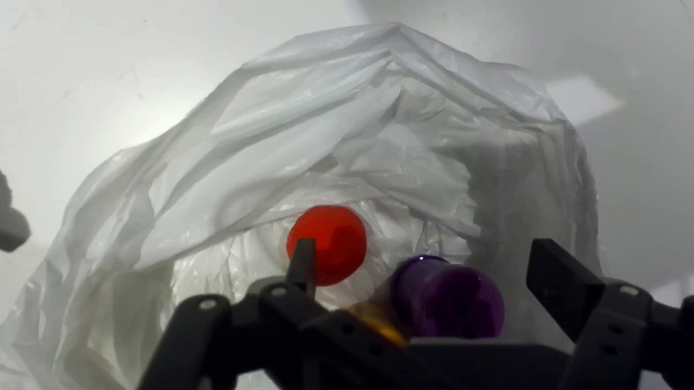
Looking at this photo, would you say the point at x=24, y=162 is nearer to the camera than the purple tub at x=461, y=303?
no

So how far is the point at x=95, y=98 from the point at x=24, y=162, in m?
Roughly 0.055 m in a straight line.

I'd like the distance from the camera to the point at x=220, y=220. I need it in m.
The camera is 0.196 m from the point at x=220, y=220.

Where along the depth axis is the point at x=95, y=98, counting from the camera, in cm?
Its depth is about 22.9 cm.

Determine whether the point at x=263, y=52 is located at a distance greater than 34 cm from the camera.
no

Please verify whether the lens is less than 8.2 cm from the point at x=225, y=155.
no

